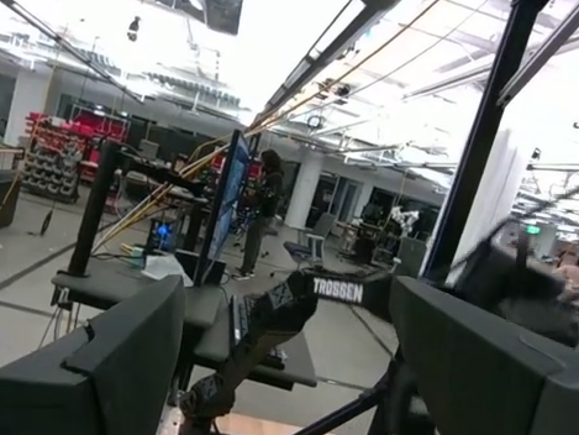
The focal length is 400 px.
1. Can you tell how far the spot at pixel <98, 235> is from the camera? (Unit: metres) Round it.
The spot at pixel <98, 235> sits about 1.21 metres away.
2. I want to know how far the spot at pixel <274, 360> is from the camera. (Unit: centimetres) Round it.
About 103 centimetres from the camera.
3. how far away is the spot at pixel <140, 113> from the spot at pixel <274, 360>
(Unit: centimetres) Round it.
Roughly 480 centimetres in a straight line.
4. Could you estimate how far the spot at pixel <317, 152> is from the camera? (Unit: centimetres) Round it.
Somewhere near 544 centimetres.
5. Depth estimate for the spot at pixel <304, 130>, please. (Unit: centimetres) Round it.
I'd say 543 centimetres.
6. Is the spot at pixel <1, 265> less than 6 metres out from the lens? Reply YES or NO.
YES
